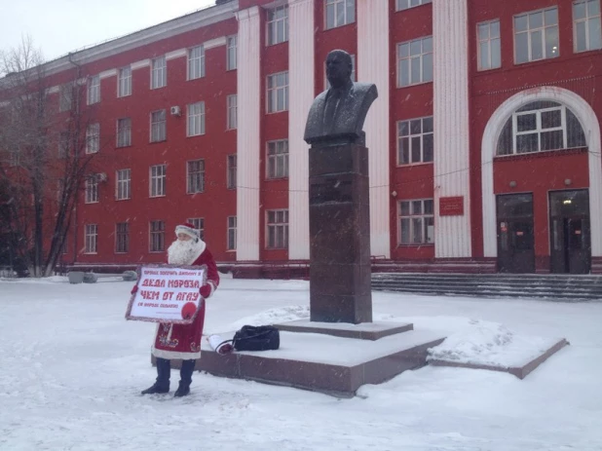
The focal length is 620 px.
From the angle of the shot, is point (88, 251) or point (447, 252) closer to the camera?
point (447, 252)

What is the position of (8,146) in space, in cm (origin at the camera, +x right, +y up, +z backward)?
(-1176, 317, -2494)

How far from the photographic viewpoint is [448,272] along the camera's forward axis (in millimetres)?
22078

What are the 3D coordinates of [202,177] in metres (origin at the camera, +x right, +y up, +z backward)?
(-4.87, 2.35, -30.61)

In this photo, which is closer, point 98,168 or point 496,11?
point 496,11

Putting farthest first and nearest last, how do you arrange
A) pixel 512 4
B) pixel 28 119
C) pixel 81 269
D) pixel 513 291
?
pixel 81 269 > pixel 28 119 > pixel 512 4 > pixel 513 291

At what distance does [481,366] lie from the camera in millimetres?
7047

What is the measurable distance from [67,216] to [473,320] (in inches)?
1227

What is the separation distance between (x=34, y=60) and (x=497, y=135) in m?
22.1

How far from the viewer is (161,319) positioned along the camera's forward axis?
20.0 ft

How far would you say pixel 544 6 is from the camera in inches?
852

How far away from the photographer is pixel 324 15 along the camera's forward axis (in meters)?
26.5

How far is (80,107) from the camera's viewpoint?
33.5 meters

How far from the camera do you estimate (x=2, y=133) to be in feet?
80.4

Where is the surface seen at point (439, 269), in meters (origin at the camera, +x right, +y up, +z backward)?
(5.00, -1.58, -22.38)

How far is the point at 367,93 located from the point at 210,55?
898 inches

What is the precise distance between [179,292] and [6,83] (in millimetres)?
28515

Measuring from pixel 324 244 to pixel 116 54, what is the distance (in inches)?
1156

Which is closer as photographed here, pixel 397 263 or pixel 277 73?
pixel 397 263

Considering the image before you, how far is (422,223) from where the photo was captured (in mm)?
23703

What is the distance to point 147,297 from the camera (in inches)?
249

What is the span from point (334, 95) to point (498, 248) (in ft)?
47.6

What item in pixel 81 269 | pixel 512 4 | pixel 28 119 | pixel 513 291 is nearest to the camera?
pixel 513 291
